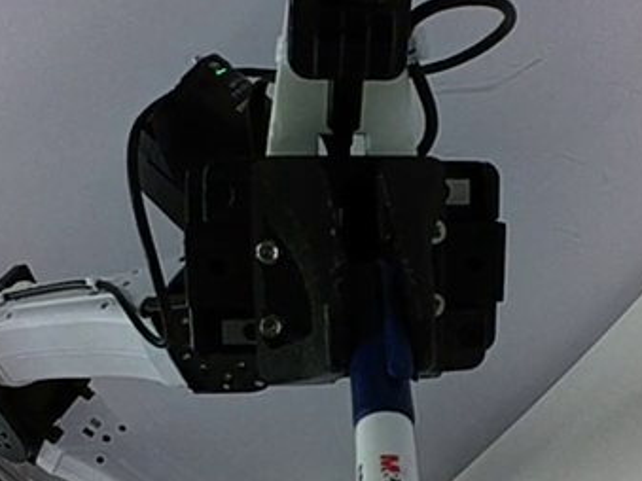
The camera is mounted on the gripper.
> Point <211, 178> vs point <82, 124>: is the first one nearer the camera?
Yes
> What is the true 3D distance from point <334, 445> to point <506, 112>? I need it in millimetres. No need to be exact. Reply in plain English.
About 392 mm, straight-line.
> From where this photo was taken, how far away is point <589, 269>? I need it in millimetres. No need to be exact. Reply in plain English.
Close to 648 mm.
